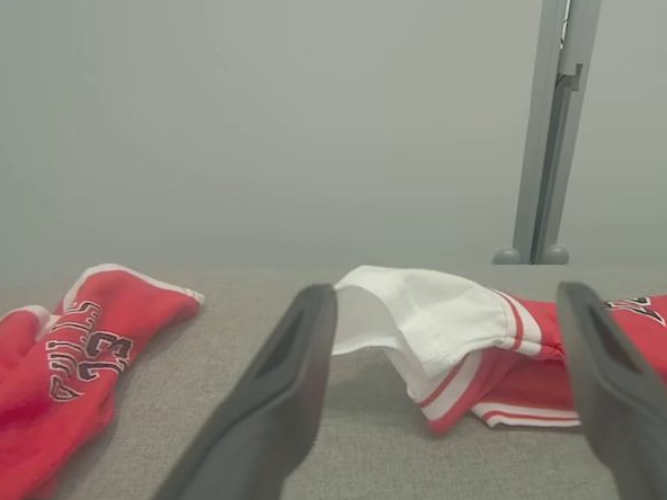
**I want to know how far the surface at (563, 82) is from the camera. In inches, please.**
about 26.8 inches

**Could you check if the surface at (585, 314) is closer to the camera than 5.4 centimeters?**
no

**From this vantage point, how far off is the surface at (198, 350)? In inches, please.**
about 14.1 inches

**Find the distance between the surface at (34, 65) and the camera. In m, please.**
about 0.729 meters

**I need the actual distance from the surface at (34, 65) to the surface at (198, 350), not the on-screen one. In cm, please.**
about 53.2 centimeters

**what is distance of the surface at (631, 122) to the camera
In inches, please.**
about 27.0 inches

